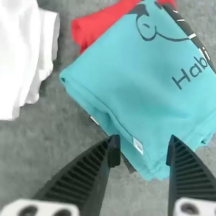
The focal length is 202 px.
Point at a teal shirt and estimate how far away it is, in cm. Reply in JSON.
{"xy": [144, 81], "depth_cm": 19.7}
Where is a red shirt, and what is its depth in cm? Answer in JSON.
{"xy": [97, 24], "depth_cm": 22.2}
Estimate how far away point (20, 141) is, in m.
0.230
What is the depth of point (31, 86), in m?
0.206
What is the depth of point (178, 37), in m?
0.223
